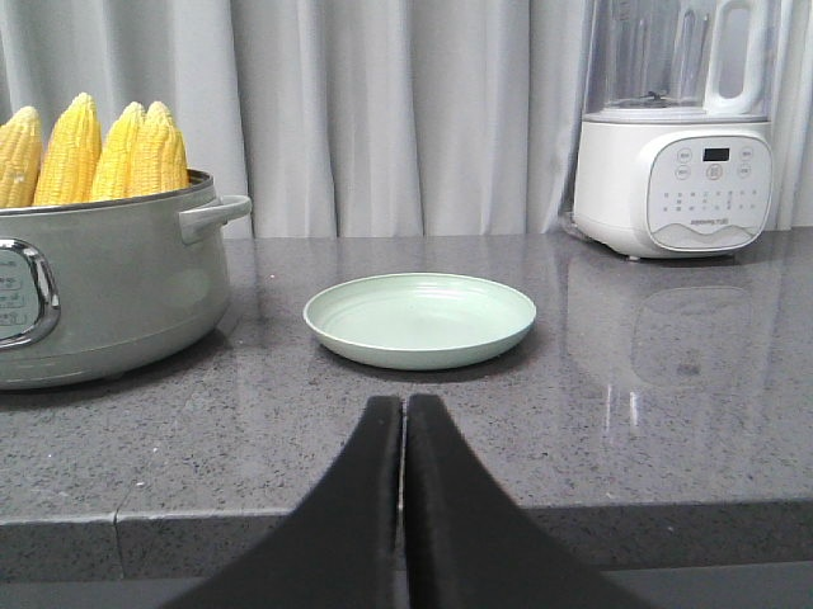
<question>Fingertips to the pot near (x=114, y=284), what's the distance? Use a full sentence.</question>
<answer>The pot near (x=114, y=284) is located 0.371 meters from the end effector's fingertips.</answer>
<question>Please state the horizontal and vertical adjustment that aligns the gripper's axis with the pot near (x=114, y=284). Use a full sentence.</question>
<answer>It's 0.195 meters to the left and 0.084 meters down in the gripper's frame.</answer>
